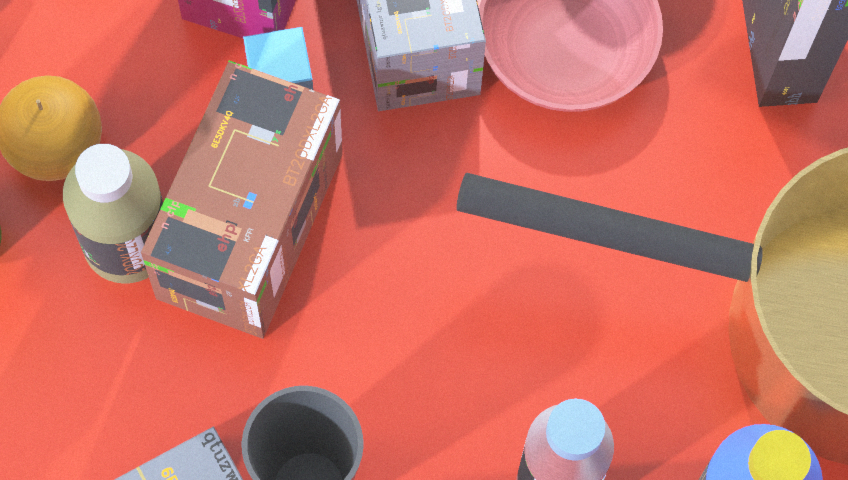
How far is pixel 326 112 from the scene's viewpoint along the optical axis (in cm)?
116.7

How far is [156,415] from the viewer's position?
1.19m

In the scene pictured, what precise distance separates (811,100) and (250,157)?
0.36m

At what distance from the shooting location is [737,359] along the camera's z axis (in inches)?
47.02

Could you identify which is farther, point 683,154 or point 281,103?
point 683,154

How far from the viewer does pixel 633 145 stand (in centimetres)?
125.4

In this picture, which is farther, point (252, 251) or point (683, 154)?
point (683, 154)

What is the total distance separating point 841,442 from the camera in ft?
3.76

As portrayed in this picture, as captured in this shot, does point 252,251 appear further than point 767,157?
No

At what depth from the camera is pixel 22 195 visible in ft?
4.05

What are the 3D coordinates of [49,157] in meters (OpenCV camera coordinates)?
(-0.221, -0.049, 1.194)

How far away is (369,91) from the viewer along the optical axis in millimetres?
1263

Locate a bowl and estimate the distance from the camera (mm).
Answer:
(571, 48), 1272 mm

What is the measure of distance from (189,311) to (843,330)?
1.284ft

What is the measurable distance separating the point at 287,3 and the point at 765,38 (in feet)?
0.97

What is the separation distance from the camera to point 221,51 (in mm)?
1271

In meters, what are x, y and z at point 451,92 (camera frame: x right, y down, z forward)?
(0.017, -0.091, 1.251)

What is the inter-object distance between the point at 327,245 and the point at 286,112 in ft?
0.33
